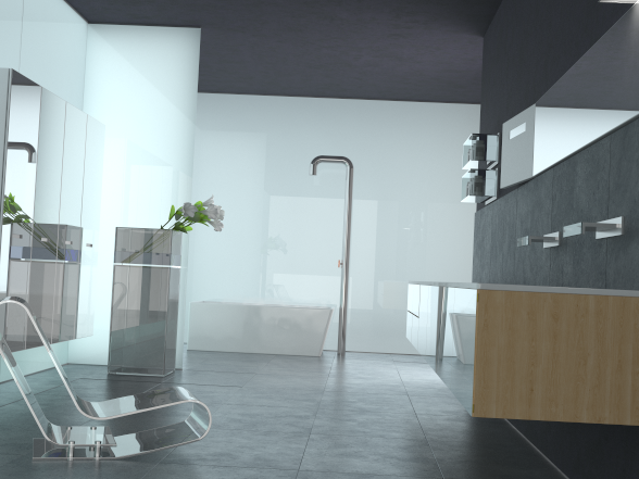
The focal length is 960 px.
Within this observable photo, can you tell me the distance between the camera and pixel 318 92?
1415 cm

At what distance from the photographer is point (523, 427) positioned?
275 inches

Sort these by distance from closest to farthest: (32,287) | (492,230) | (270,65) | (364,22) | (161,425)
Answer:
(161,425) < (32,287) < (492,230) < (364,22) < (270,65)

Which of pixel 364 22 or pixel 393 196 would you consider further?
pixel 393 196

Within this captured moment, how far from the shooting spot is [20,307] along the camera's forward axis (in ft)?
25.8

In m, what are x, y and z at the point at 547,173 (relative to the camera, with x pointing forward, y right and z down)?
(6.41, 1.52, -0.44)

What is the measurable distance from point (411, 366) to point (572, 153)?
7052 mm

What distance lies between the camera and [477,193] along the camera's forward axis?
29.1 ft

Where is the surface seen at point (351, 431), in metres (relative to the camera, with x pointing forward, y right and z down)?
(6.81, 0.23, 1.36)

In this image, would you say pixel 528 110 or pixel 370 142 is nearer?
pixel 528 110

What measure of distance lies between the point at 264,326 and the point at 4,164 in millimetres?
6235

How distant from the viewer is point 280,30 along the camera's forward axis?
35.0 ft

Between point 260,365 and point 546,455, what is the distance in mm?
5738

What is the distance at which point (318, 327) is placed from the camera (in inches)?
516

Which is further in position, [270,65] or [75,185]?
[270,65]

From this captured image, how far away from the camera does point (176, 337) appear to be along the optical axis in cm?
1028

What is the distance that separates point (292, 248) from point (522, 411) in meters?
10.5

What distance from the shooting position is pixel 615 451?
452 cm

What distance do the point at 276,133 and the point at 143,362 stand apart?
5607 mm

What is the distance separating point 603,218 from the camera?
15.9ft

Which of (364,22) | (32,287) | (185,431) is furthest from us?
(364,22)

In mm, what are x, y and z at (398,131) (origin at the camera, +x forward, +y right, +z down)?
(14371, 1177, -1607)

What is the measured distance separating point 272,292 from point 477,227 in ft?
16.2
